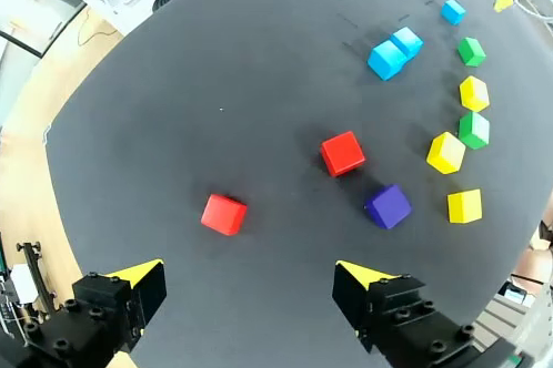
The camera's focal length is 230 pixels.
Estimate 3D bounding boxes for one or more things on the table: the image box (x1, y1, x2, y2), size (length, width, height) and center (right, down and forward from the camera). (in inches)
purple cube: [365, 185, 411, 229], [1.4, 1.3, 1.2], [4.1, 0.9, 8.0] in
blue cube: [368, 40, 408, 80], [1.5, 1.3, 1.2], [5.1, -5.3, 8.6] in
red cube: [201, 194, 248, 236], [1.3, 1.2, 1.2], [-1.9, 1.1, 8.7] in

